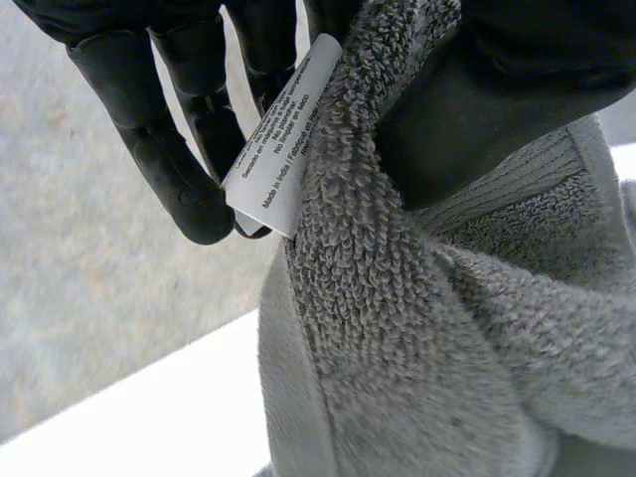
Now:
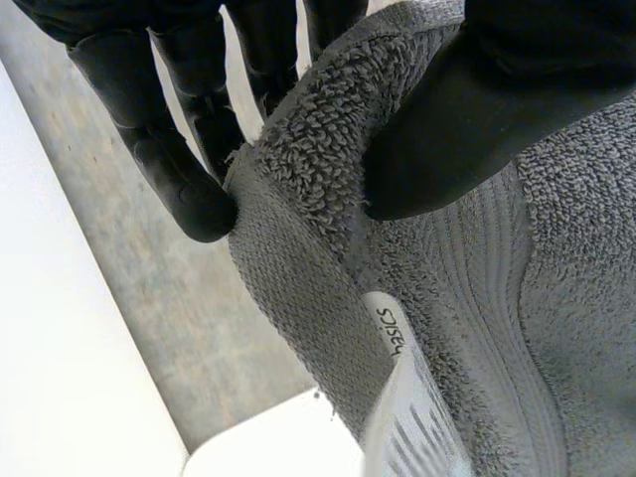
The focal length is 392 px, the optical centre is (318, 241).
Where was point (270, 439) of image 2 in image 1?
[71, 436]
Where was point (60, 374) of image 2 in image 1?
out of view
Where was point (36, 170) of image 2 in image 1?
out of view
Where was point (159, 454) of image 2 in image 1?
out of view
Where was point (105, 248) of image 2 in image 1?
out of view
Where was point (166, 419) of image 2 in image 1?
out of view
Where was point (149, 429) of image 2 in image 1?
out of view
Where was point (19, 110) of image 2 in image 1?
out of view
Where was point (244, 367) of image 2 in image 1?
[49, 352]
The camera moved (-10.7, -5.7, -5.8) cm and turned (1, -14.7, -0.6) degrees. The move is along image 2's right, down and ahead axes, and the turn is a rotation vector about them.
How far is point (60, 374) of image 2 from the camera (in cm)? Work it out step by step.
In image 1: out of view, so can't triangulate
Depth ≈ 47.5 cm
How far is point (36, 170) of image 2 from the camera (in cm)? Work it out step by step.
In image 1: out of view, so can't triangulate
Depth ≈ 60.8 cm
